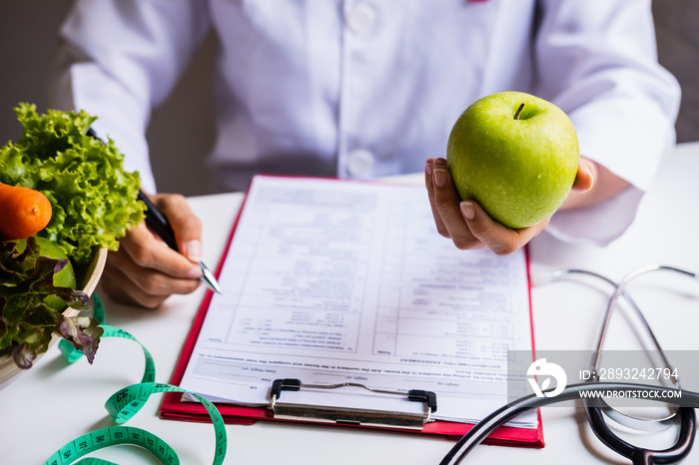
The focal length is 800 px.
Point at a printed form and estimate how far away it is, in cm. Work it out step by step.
Pixel: (360, 301)
Endpoints: (220, 283), (528, 325)
Apparent span = √((528 - 220)² + (325 - 283)²) = 311 px
Physical span ≈ 20.8 cm
Depth = focal length × physical span / apparent span = 800 × 20.8 / 311 = 53.5 cm
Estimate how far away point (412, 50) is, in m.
0.691
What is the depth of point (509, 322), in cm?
51.6
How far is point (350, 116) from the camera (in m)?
0.710
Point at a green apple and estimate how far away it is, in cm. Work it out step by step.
Pixel: (513, 157)
Endpoints: (474, 102), (553, 212)
Apparent span = √((553 - 474)² + (212 - 102)²) = 135 px
Physical span ≈ 7.9 cm
Depth = focal length × physical span / apparent span = 800 × 7.9 / 135 = 46.8 cm
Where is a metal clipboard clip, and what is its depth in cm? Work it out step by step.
Pixel: (351, 411)
Endpoints: (270, 401), (435, 411)
Apparent span = √((435 - 270)² + (411 - 401)²) = 165 px
Physical span ≈ 9.6 cm
Depth = focal length × physical span / apparent span = 800 × 9.6 / 165 = 46.5 cm
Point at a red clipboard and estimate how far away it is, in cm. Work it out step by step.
Pixel: (265, 414)
Endpoints: (178, 363), (540, 435)
Apparent span = √((540 - 178)² + (435 - 363)²) = 369 px
Physical span ≈ 21.7 cm
Depth = focal length × physical span / apparent span = 800 × 21.7 / 369 = 47.0 cm
